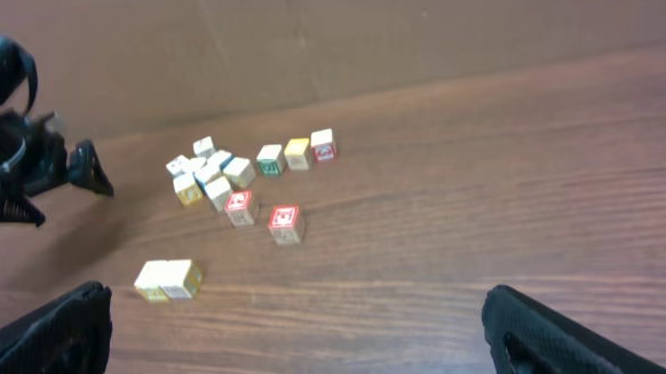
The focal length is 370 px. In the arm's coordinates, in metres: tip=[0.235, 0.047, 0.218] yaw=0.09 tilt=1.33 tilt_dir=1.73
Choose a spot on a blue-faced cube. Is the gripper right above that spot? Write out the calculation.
Blue-faced cube: at (270, 158)
Spot straight below the gripper: below the picture
Error right in the picture: about -0.112 m
Error up in the picture: about 0.354 m
Picture right, in the arm's axes = (cos(yaw), sin(yaw)) = (cos(0.09), sin(0.09)) = (0.996, 0.090)
Picture up, in the arm's axes = (-sin(yaw), cos(yaw)) = (-0.090, 0.996)
Move = error right * picture right + error up * picture up = -0.112 * (0.996, 0.090) + 0.354 * (-0.090, 0.996) = (-0.143, 0.343) m
Target = tip + move = (0.235, 0.047) + (-0.143, 0.343) = (0.092, 0.390) m
Length of the move = sqrt((-0.143)^2 + 0.343^2) = 0.372 m
Lined up (within 0.02 m)? 0.372 >= 0.02, so no
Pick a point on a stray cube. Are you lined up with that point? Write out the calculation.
Stray cube: at (285, 220)
Spot straight below the gripper: below the picture
Error right in the picture: about -0.082 m
Error up in the picture: about 0.229 m
Picture right, in the arm's axes = (cos(yaw), sin(yaw)) = (cos(0.09), sin(0.09)) = (0.996, 0.090)
Picture up, in the arm's axes = (-sin(yaw), cos(yaw)) = (-0.090, 0.996)
Move = error right * picture right + error up * picture up = -0.082 * (0.996, 0.090) + 0.229 * (-0.090, 0.996) = (-0.102, 0.221) m
Target = tip + move = (0.235, 0.047) + (-0.102, 0.221) = (0.133, 0.268) m
Length of the move = sqrt((-0.102)^2 + 0.221^2) = 0.243 m
Lined up (within 0.02 m)? 0.243 >= 0.02, so no
